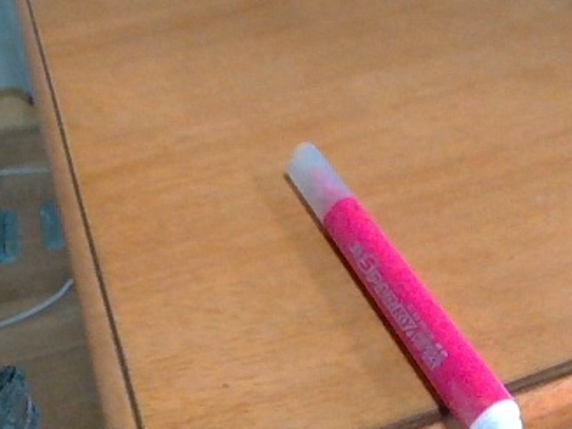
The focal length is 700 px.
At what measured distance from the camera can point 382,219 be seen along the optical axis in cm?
26.6

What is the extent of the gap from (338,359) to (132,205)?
11.1 centimetres

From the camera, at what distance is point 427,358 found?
201mm

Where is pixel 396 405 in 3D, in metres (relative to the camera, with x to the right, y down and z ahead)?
(0.032, 0.055, 0.200)

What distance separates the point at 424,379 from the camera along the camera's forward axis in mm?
207

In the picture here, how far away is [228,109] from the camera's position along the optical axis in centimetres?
33.5

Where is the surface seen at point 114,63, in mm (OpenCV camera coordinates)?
(-92, -80, 374)

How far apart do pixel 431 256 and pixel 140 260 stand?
104mm

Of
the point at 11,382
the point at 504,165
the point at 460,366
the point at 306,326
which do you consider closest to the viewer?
the point at 11,382

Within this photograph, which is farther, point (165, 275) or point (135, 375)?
point (165, 275)

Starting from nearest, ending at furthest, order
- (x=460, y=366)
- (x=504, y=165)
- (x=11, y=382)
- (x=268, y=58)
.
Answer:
(x=11, y=382) → (x=460, y=366) → (x=504, y=165) → (x=268, y=58)

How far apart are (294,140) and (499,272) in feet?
0.362

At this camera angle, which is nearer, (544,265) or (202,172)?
(544,265)

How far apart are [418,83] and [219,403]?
8.22 inches

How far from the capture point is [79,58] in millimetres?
381

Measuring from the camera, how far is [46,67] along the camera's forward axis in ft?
1.232

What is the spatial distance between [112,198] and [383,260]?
0.116 m

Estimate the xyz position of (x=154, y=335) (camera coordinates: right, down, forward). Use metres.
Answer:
(-0.043, 0.039, 0.222)

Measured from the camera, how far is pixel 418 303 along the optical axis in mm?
211

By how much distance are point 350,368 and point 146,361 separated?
0.063 metres

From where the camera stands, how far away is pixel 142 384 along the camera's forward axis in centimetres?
20.7

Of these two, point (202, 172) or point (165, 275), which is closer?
point (165, 275)

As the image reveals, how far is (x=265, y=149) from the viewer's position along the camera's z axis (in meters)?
0.307
